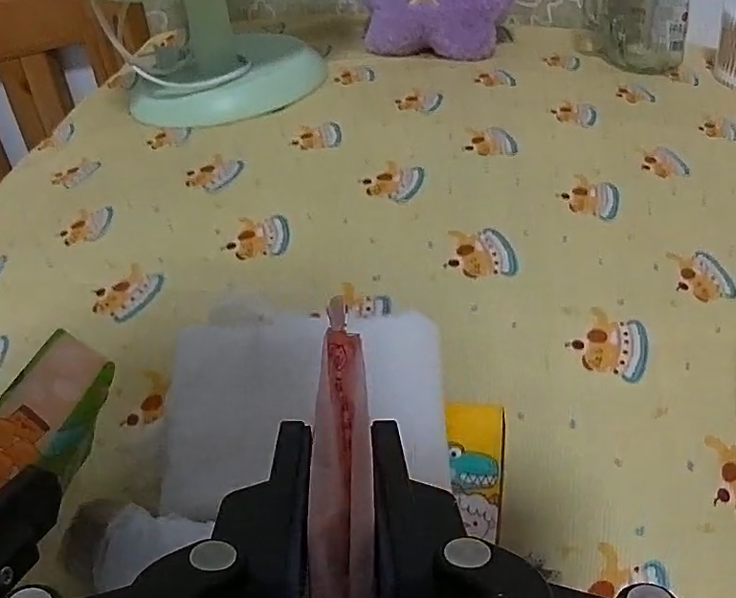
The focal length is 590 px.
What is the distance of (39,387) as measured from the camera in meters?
0.15

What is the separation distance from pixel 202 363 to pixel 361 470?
0.11 meters

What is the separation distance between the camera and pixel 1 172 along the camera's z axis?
755mm

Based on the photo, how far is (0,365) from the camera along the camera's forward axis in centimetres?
24.9

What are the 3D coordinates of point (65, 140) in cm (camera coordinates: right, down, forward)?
(-24.8, -13.1, 42.9)

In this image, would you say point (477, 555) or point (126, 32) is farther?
point (126, 32)

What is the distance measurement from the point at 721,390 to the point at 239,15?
0.60 metres

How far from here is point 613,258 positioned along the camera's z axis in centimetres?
27.9

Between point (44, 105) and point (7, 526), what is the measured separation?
2.373ft

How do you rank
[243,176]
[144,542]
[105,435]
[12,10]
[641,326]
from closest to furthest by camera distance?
[144,542] < [105,435] < [641,326] < [243,176] < [12,10]

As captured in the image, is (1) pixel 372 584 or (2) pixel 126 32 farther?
(2) pixel 126 32

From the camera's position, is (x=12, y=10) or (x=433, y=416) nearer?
(x=433, y=416)

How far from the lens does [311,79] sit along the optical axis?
456 mm

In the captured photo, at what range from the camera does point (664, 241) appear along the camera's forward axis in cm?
28.8

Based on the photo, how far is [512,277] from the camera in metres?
0.27

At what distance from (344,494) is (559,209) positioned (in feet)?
0.86

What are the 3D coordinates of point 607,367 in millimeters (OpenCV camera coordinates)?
(99, 29, 230)

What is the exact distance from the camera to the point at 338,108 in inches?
16.68

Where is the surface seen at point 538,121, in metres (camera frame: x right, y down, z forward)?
(0.121, -0.124, 0.391)

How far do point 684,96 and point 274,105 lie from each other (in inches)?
13.42

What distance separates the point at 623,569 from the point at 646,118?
343mm

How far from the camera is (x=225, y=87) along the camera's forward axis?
0.42 meters

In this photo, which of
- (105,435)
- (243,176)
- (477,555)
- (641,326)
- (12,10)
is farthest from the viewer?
(12,10)
